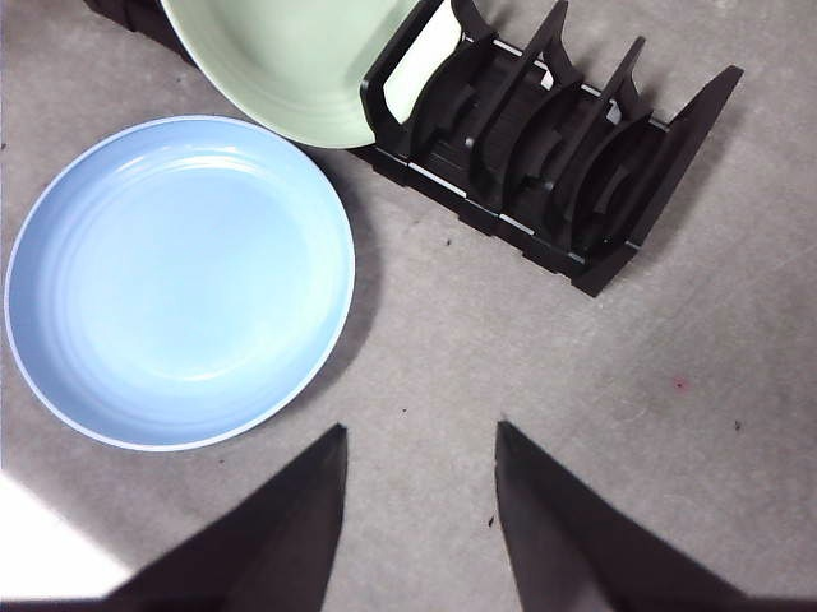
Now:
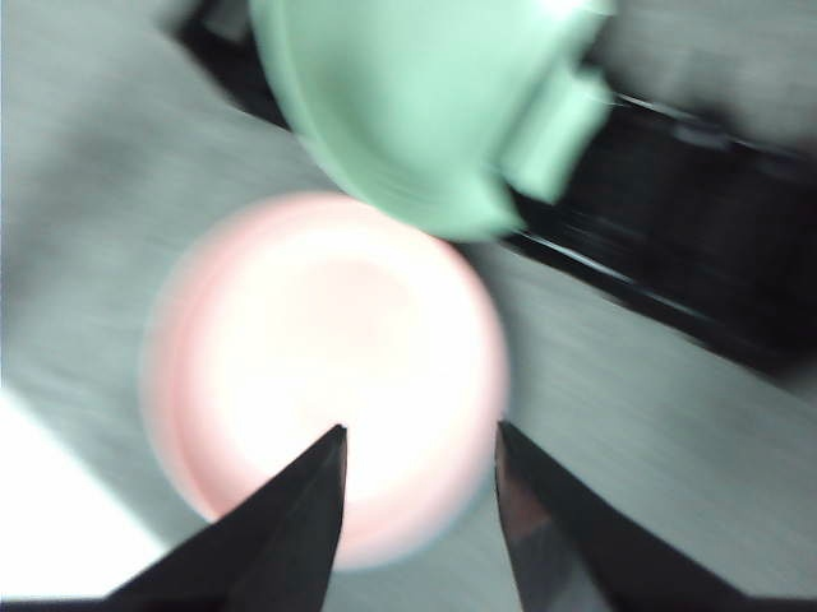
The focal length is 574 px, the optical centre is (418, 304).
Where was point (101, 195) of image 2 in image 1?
out of view
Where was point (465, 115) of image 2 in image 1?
[336, 34]
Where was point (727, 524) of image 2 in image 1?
[549, 410]
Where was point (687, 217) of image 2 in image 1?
[530, 149]
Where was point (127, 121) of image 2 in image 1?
out of view
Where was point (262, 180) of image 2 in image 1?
[121, 87]
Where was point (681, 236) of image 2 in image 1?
[524, 165]
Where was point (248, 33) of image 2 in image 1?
out of view
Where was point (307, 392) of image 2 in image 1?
[167, 301]
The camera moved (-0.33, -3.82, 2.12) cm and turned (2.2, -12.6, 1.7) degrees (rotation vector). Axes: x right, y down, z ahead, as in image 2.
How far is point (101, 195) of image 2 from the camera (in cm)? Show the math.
Same point in image 1: out of view, so can't triangulate
Estimated depth ≈ 44.0 cm
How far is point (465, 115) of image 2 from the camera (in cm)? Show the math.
Same point in image 1: (336, 34)
Lens distortion: small
Corrected for the turn = (336, 34) rotated by (-2.2, 12.6, -1.7) degrees = (456, 63)
Shift in y = 63 − 115 = -52 px
Pixels from centre = 63 − 304 = -241 px
Depth = (focal length × move down − pixels from centre × move ahead) ÷ shift = (574 × (-3.82) − (-241) × 2.12) ÷ (-52) = (-2192.68 − (-510.92)) ÷ (-52) = -1681.76 ÷ (-52) = 32.3 cm
